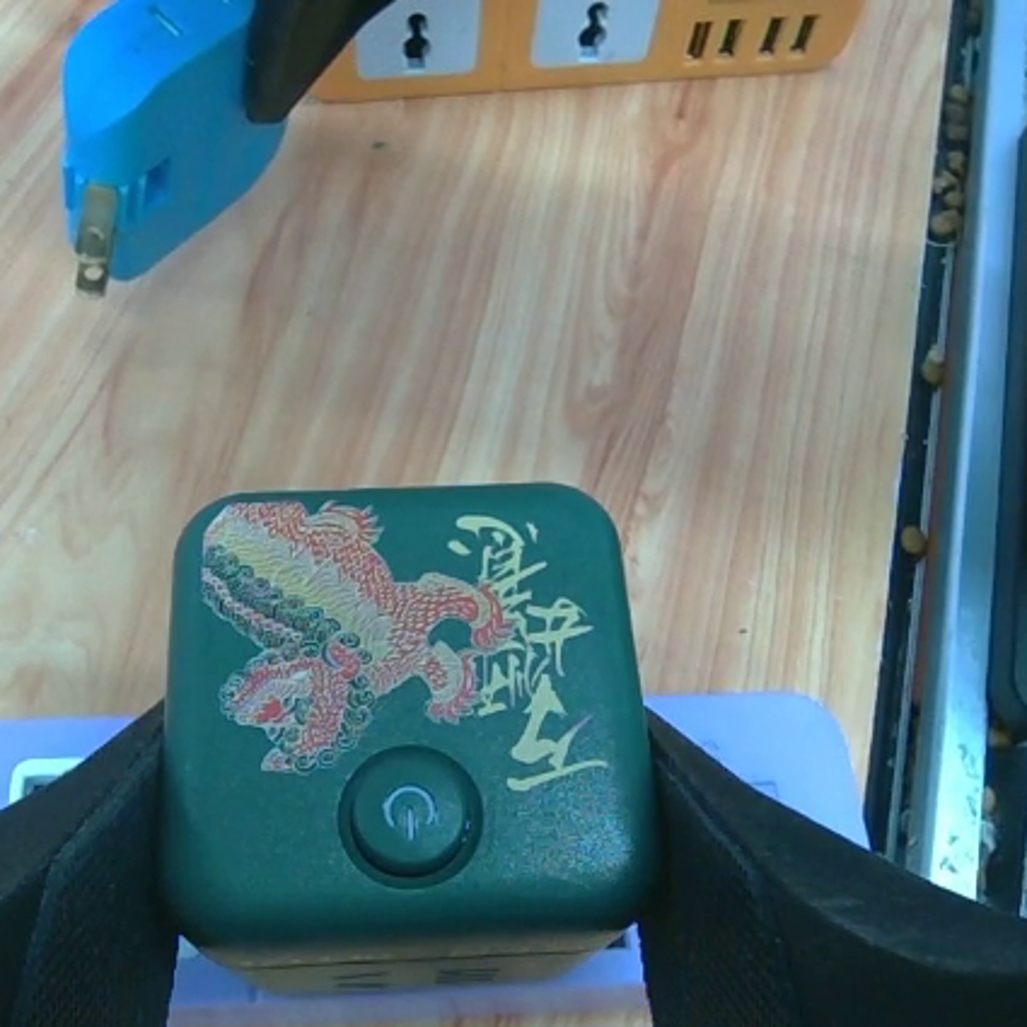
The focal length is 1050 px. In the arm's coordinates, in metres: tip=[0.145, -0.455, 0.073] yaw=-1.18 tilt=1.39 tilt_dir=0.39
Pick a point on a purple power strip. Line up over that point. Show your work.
Purple power strip: at (764, 730)
Where the gripper would land: (419, 720)
Error right in the picture ~ 0.060 m
Error up in the picture ~ 0.012 m
Picture right, in the arm's axes = (cos(yaw), sin(yaw)) = (cos(-1.18), sin(-1.18)) = (0.381, -0.925)
Picture up, in the arm's axes = (-sin(yaw), cos(yaw)) = (0.925, 0.381)
Move = error right * picture right + error up * picture up = 0.060 * (0.381, -0.925) + 0.012 * (0.925, 0.381) = (0.034, -0.051) m
Goal = tip + move = (0.145, -0.455) + (0.034, -0.051) = (0.179, -0.506) m
Distance to move = sqrt(0.034**2 + (-0.051)**2) = 0.061 m
Lined up already (within 0.02 m)? 0.061 >= 0.02, so no
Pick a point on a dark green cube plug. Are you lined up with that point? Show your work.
Dark green cube plug: at (409, 791)
Where the gripper would land: (419, 720)
Error right in the picture ~ 0.000 m
Error up in the picture ~ -0.021 m
Picture right, in the arm's axes = (cos(yaw), sin(yaw)) = (cos(-1.18), sin(-1.18)) = (0.381, -0.925)
Picture up, in the arm's axes = (-sin(yaw), cos(yaw)) = (0.925, 0.381)
Move = error right * picture right + error up * picture up = 0.000 * (0.381, -0.925) + (-0.021) * (0.925, 0.381) = (-0.019, -0.008) m
Goal = tip + move = (0.145, -0.455) + (-0.019, -0.008) = (0.126, -0.463) m
Distance to move = sqrt((-0.019)**2 + (-0.008)**2) = 0.021 m
Lined up (within 0.02 m)? 0.021 >= 0.02, so no
